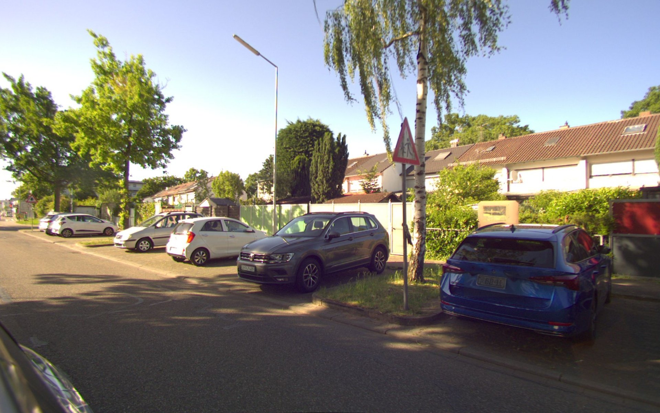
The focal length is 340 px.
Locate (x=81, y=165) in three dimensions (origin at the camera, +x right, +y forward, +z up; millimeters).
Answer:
(-21733, 30594, 3506)

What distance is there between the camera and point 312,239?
23.7 ft

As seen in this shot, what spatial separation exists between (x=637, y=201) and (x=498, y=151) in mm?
22561

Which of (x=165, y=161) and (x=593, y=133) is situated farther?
(x=593, y=133)

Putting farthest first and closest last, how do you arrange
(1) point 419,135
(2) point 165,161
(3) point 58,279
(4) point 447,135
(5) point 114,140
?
(4) point 447,135 > (2) point 165,161 > (5) point 114,140 > (3) point 58,279 > (1) point 419,135

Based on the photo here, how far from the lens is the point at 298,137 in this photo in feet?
80.1

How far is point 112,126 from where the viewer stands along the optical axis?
16727 mm

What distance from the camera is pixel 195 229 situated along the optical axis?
10709 millimetres

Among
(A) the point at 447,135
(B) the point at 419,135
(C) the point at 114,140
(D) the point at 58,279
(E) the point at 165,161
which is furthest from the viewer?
(A) the point at 447,135

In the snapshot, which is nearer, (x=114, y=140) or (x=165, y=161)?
(x=114, y=140)

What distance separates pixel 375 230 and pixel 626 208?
5908 mm

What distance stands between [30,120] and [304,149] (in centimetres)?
2189

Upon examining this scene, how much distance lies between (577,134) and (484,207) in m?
20.1

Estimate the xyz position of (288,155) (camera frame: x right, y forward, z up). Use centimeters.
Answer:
(-260, 2457, 350)

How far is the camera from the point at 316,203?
626 inches

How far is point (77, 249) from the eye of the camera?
637 inches

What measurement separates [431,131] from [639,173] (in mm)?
31828

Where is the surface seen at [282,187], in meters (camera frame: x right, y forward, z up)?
(-2.42, 19.72, 0.99)

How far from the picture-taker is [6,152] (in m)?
31.7

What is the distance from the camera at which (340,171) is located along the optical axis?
15836mm

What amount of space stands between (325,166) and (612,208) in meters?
10.1

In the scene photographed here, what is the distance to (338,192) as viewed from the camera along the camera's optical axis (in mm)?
15631

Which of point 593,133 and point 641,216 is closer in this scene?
point 641,216
